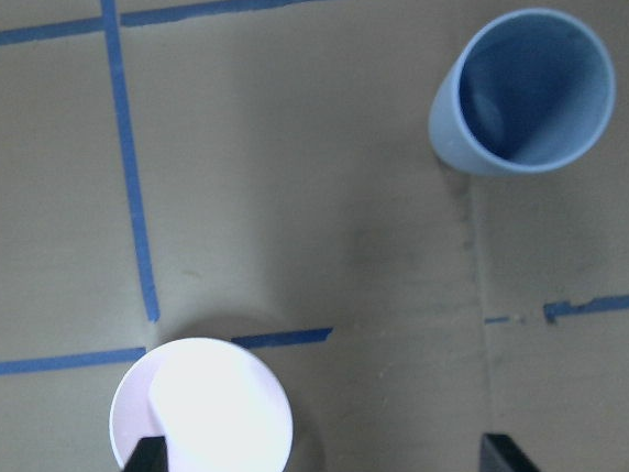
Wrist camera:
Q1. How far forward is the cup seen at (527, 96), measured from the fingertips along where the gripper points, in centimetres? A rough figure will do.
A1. Around 17 centimetres forward.

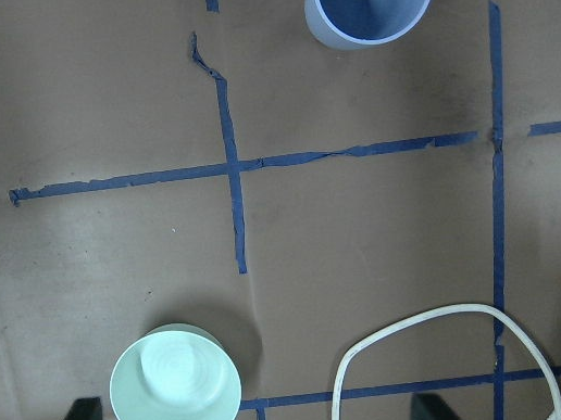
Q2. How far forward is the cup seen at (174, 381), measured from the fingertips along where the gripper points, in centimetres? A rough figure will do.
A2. Around 33 centimetres forward.

